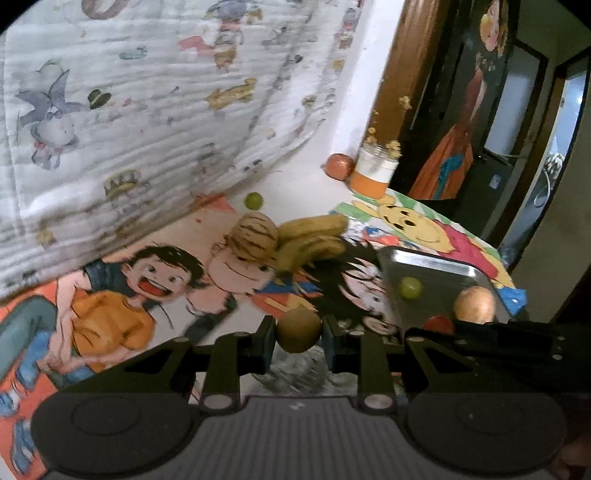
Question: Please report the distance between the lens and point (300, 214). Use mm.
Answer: 416

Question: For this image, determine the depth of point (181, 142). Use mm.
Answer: 221

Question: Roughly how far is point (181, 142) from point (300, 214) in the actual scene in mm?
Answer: 228

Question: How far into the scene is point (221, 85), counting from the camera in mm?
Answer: 220

